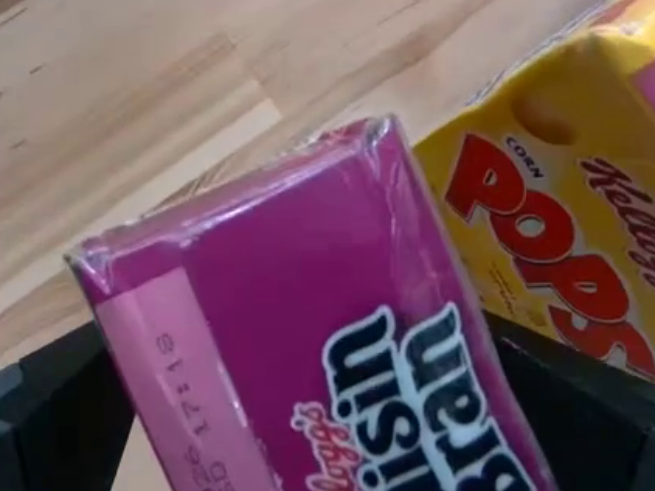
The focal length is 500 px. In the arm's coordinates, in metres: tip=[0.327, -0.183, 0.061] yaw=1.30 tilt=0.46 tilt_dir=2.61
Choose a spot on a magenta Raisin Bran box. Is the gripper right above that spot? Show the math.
Magenta Raisin Bran box: at (281, 300)
Where the gripper would land: (302, 325)
Error right in the image ≈ -0.013 m
Error up in the image ≈ 0.007 m
Image right, in the arm's axes = (cos(yaw), sin(yaw)) = (cos(1.30), sin(1.30)) = (0.267, 0.964)
Image up, in the arm's axes = (-sin(yaw), cos(yaw)) = (-0.964, 0.267)
Move = error right × image right + error up × image up = -0.013 × (0.267, 0.964) + 0.007 × (-0.964, 0.267) = (-0.010, -0.011) m
Target = tip + move = (0.327, -0.183) + (-0.010, -0.011) = (0.317, -0.194) m
Length of the move = √((-0.010)² + (-0.011)²) = 0.015 m
Lined up (within 0.02 m)? 0.015 < 0.02, so yes
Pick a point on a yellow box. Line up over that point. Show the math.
Yellow box: at (585, 168)
Where the gripper would land: (302, 325)
Error right in the image ≈ 0.043 m
Error up in the image ≈ 0.028 m
Image right, in the arm's axes = (cos(yaw), sin(yaw)) = (cos(1.30), sin(1.30)) = (0.267, 0.964)
Image up, in the arm's axes = (-sin(yaw), cos(yaw)) = (-0.964, 0.267)
Move = error right × image right + error up × image up = 0.043 × (0.267, 0.964) + 0.028 × (-0.964, 0.267) = (-0.016, 0.049) m
Target = tip + move = (0.327, -0.183) + (-0.016, 0.049) = (0.311, -0.134) m
Length of the move = √((-0.016)² + 0.049²) = 0.052 m
Lined up already (within 0.02 m)? 0.052 ≥ 0.02, so no
